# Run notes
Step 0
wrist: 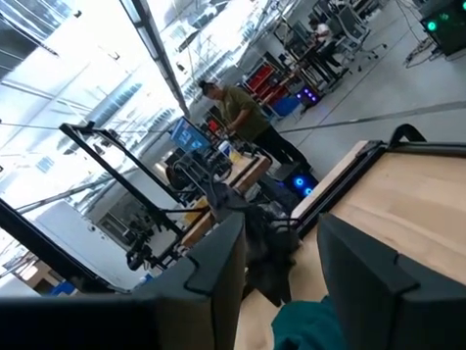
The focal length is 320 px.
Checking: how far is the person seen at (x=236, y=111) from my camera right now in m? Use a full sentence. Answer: The person seen at (x=236, y=111) has a depth from the camera of 3.5 metres.
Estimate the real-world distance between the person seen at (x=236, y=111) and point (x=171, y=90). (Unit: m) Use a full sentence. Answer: Measured point to point, the person seen at (x=236, y=111) and point (x=171, y=90) are 2.0 metres apart.
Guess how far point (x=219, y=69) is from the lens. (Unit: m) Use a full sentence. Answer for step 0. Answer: The image puts point (x=219, y=69) at a depth of 5.3 metres.
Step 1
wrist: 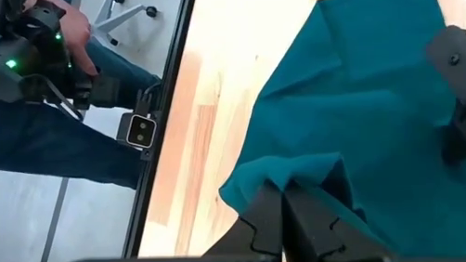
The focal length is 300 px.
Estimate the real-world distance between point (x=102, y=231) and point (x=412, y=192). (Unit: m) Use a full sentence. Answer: Going straight from point (x=102, y=231) to point (x=412, y=192) covers 1.9 metres.
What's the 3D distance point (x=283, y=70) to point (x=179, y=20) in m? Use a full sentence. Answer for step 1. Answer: Point (x=283, y=70) and point (x=179, y=20) sit about 0.2 metres from each other.
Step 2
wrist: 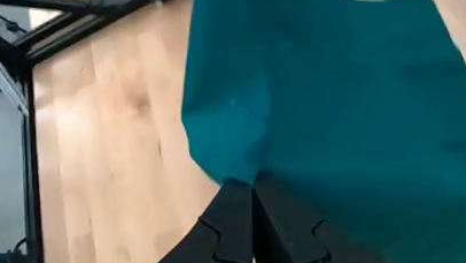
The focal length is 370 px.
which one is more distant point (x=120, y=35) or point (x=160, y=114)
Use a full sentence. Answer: Depth comparison of point (x=120, y=35) and point (x=160, y=114): the farther is point (x=120, y=35).
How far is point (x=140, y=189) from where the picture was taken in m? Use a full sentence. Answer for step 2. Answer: The estimated depth of point (x=140, y=189) from the camera is 0.6 metres.
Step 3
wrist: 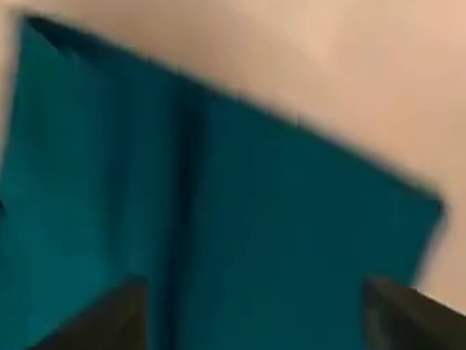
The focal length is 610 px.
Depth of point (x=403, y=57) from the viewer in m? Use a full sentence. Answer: The distance between the lens and point (x=403, y=57) is 0.2 metres.
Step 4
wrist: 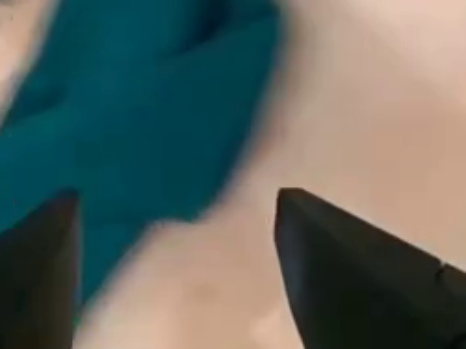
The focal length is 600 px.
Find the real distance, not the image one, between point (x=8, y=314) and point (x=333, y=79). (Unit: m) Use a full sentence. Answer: From point (x=8, y=314) to point (x=333, y=79) it is 0.2 metres.
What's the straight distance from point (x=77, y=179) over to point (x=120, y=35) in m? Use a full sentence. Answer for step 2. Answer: Measured in 3D, the distance from point (x=77, y=179) to point (x=120, y=35) is 0.3 metres.
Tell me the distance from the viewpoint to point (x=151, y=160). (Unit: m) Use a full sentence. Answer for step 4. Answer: The camera sees point (x=151, y=160) at a depth of 0.3 metres.
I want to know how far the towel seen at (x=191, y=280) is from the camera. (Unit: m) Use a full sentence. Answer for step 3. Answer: The range from the camera to the towel seen at (x=191, y=280) is 0.3 metres.
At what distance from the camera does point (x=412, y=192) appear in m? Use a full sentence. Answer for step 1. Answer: From the lens, point (x=412, y=192) is about 0.3 metres away.
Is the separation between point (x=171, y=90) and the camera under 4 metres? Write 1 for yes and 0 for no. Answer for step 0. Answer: 0
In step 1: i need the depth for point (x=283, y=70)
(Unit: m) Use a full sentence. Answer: From the lens, point (x=283, y=70) is about 0.4 metres away.
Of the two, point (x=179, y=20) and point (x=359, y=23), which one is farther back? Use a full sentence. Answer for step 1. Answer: In terms of distance to the camera, between point (x=179, y=20) and point (x=359, y=23) the larger belongs to point (x=179, y=20).
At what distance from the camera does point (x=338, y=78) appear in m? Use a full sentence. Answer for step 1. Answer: The distance between the lens and point (x=338, y=78) is 0.3 metres.
